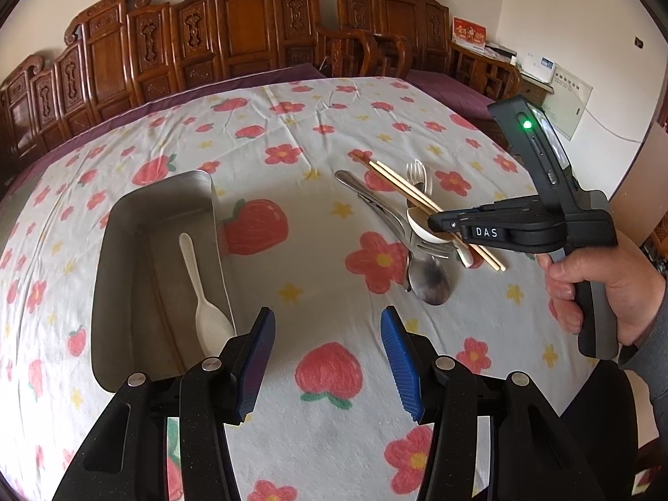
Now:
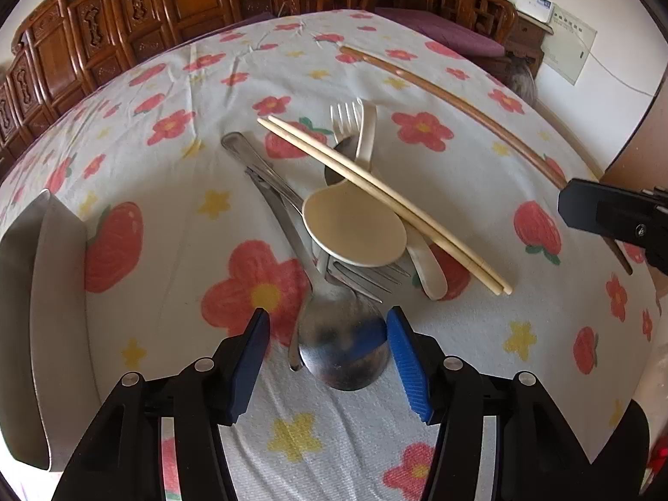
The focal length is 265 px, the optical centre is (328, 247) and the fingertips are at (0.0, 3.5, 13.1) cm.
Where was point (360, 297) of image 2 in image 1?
[435, 258]
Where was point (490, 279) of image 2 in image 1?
[494, 262]
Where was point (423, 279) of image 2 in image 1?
[461, 255]
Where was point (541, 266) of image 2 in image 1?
[522, 258]
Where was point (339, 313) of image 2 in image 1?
[429, 263]
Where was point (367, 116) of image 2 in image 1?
[427, 172]
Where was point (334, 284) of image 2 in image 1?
[422, 252]
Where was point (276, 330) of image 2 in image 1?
[393, 276]
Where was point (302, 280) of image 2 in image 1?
[403, 253]
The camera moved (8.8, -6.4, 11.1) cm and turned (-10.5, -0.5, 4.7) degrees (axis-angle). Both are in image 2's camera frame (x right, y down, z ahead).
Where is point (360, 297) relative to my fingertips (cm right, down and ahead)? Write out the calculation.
Same point in image 1: (435, 258)
Lens distortion: small
Without the rotation = (435, 258) rotated by (10.5, 0.5, -4.7) degrees = (438, 200)
Shift in y = 200 − 297 = -97 px
Pixels from centre = 200 − 247 = -47 px
Depth = (focal length × move down − pixels from centre × move ahead) / shift = (265 × (-6.4) − (-47) × 11.1) / (-97) = (-1696 − (-521.7)) / (-97) = -1174.3 / (-97) = 12.1 cm
Right of the camera = (x − centre x) × depth / focal length = (360 − 328) × 12.1 / 265 = 1.5 cm
Down from the camera = (y − centre y) × depth / focal length = (297 − 247) × 12.1 / 265 = 2.3 cm
From the fingertips = (right, down, depth) − fingertips = (1.5, 2.3, 12.1) − (0.0, 3.5, 13.1) = (1.5, -1.2, -1.0) cm
Would closing now pinch that exact spot? maybe
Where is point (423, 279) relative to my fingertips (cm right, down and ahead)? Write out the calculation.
Same point in image 1: (461, 255)
Lens distortion: small
Without the rotation = (461, 255) rotated by (10.5, 0.5, -4.7) degrees = (464, 195)
Shift in y = 195 − 279 = -84 px
Pixels from centre = 195 − 247 = -52 px
Depth = (focal length × move down − pixels from centre × move ahead) / shift = (265 × (-6.4) − (-52) × 11.1) / (-84) = (-1696 − (-577.2)) / (-84) = -1118.8 / (-84) = 13.3 cm
Right of the camera ≈ 5.0 cm
Down from the camera ≈ 1.7 cm
From the fingertips = (right, down, depth) − fingertips = (5.0, 1.7, 13.3) − (0.0, 3.5, 13.1) = (5.0, -1.8, 0.2) cm
Would closing now pinch that exact spot? no
